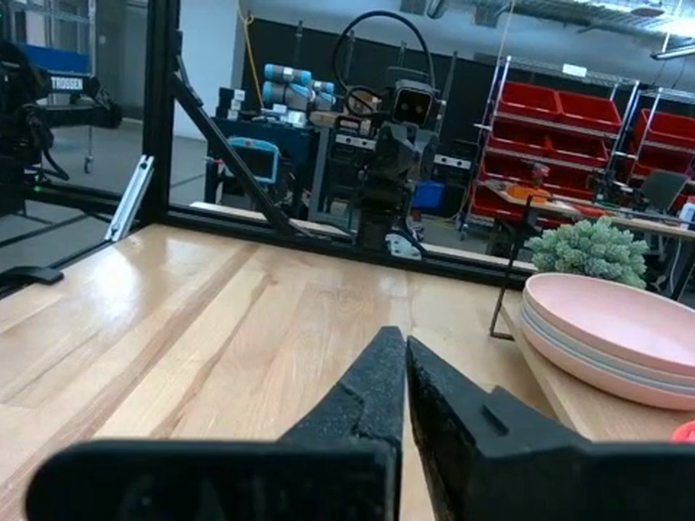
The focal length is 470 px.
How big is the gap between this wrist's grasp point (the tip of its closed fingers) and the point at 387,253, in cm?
65.3

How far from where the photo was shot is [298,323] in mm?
521

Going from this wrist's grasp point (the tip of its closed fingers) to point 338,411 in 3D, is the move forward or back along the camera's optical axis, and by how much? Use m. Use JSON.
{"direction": "back", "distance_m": 0.043}

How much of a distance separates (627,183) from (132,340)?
406.2cm

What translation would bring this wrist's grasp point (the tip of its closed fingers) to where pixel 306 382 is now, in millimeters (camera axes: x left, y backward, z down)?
(48, -306, 89)

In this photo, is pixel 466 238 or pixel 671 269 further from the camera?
pixel 466 238

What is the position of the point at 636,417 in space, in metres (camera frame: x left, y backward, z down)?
(-0.224, -0.357, 0.122)

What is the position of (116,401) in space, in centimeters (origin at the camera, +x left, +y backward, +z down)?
(17.2, -34.7, 10.5)

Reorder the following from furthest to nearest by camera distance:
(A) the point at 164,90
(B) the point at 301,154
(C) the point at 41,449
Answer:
(B) the point at 301,154 > (A) the point at 164,90 > (C) the point at 41,449

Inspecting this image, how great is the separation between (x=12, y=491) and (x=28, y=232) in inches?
126.41

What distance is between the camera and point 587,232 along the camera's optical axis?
0.639 m

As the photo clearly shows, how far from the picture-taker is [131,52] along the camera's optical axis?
5.021m

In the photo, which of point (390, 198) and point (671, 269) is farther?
point (671, 269)

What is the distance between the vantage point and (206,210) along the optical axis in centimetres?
81.4

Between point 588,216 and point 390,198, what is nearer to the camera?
point 390,198

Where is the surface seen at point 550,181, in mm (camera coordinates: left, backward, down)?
(-1603, -3669, -621)

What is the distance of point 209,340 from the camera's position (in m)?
0.451

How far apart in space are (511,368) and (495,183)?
3.194 meters

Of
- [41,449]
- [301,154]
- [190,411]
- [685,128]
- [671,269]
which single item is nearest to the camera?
[41,449]

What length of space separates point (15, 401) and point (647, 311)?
572 millimetres

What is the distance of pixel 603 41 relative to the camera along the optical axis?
4120 millimetres

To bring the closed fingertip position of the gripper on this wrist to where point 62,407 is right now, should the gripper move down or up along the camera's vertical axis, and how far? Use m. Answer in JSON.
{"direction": "down", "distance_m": 0.086}

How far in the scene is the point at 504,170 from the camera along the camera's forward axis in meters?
3.820

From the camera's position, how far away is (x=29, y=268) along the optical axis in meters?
0.515

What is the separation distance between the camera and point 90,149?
4398 mm

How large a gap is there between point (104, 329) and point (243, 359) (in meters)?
0.135

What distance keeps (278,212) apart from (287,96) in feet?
7.079
